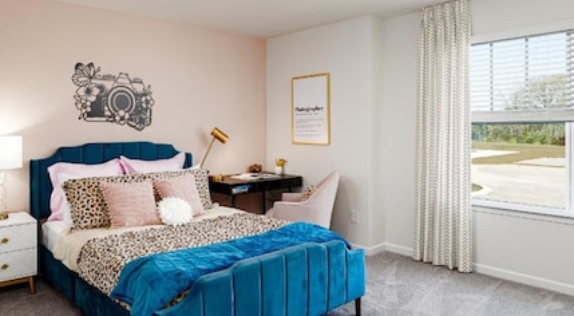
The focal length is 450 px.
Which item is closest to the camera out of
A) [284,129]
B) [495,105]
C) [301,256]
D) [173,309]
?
[173,309]

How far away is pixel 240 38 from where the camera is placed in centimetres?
528

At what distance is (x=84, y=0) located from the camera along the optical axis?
12.2 feet

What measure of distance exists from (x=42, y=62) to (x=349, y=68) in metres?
2.93

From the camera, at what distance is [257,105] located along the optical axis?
5500 millimetres

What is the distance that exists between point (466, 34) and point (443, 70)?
34cm

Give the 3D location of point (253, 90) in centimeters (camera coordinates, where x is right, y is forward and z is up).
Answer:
(-42, 545, 82)

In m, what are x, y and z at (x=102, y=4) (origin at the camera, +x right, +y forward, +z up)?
(-1.64, 3.86, 1.36)

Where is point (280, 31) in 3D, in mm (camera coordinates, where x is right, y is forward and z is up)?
(-91, 5166, 1432)

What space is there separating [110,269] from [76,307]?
936mm

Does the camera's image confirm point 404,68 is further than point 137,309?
Yes

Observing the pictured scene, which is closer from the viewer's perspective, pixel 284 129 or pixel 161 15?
pixel 161 15

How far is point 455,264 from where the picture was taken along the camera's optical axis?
4.26 meters

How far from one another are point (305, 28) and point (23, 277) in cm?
371

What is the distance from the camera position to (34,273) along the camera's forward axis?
10.6 feet

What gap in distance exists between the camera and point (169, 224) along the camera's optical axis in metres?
3.27

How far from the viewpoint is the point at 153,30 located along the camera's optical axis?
440cm

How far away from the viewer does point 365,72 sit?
181 inches

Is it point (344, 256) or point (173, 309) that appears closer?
point (173, 309)

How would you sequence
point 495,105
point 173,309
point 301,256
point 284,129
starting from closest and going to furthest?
point 173,309 → point 301,256 → point 495,105 → point 284,129

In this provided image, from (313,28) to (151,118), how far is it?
6.64 ft

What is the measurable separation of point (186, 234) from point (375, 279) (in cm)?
180

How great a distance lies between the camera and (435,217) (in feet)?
14.3
